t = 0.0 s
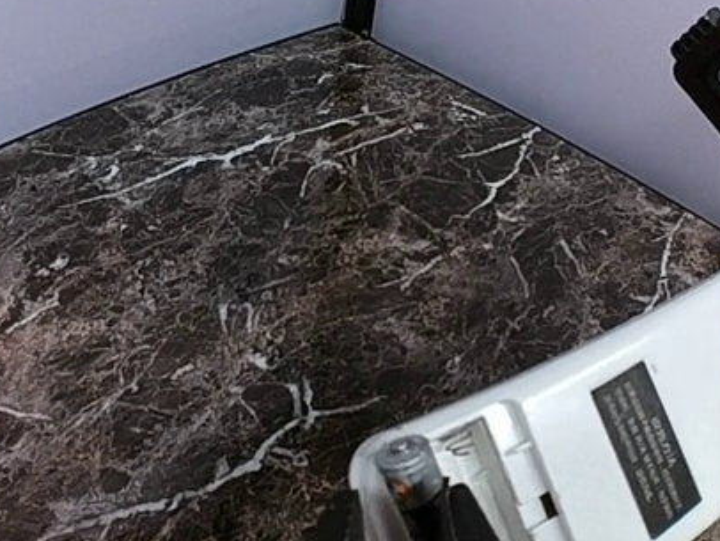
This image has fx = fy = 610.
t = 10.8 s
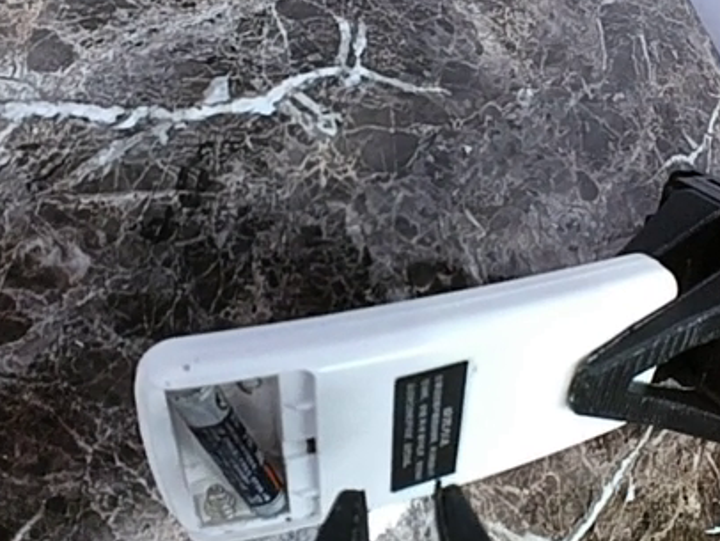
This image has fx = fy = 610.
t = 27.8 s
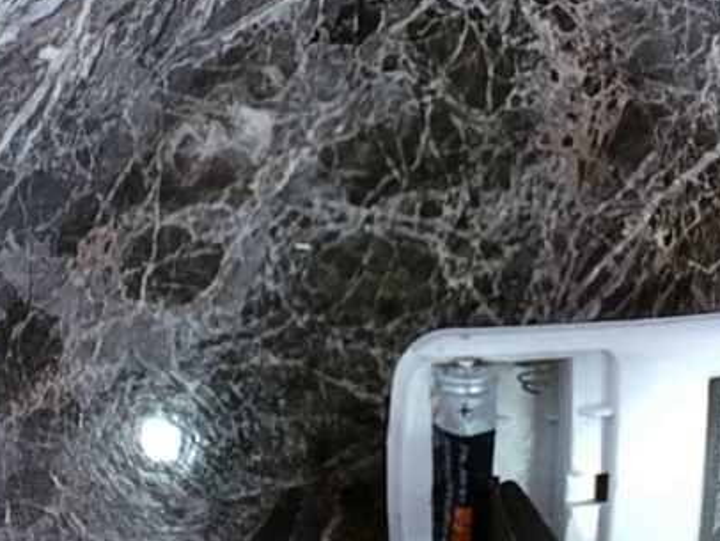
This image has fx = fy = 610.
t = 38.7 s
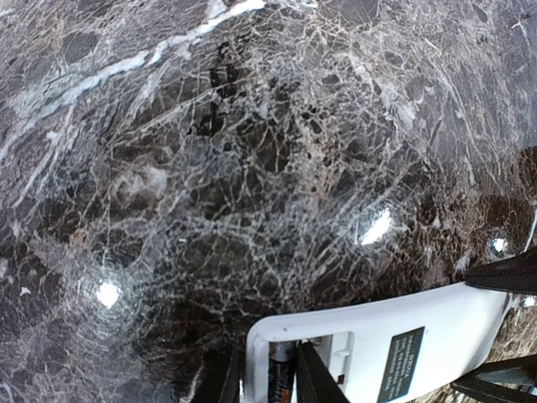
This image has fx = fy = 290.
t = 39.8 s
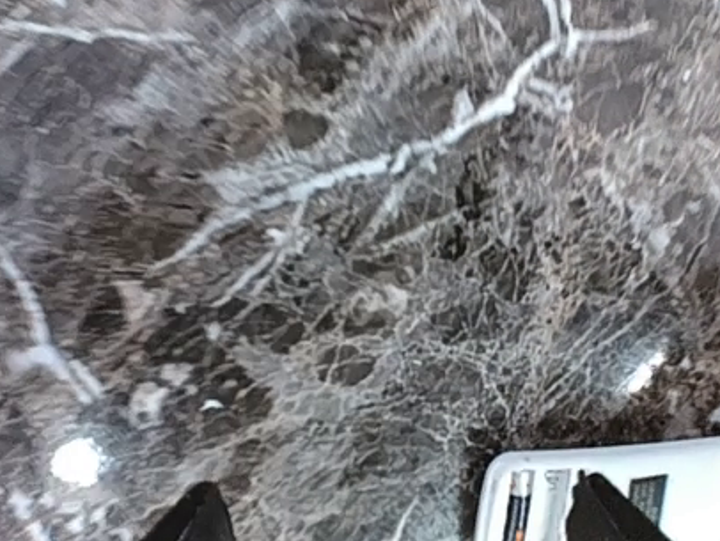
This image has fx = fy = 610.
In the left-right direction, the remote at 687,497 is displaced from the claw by 10.8 cm right.
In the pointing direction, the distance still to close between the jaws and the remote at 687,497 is 6.3 cm.
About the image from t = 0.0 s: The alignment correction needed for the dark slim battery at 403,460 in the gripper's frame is 0.0 cm right and 0.7 cm up.
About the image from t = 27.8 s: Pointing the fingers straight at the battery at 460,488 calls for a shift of 0.8 cm right and 1.1 cm up.
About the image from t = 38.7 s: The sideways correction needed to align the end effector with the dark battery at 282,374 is 0.5 cm right.
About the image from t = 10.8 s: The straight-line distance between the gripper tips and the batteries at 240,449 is 4.0 cm.
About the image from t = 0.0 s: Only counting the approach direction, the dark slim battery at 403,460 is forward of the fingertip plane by 0.6 cm.
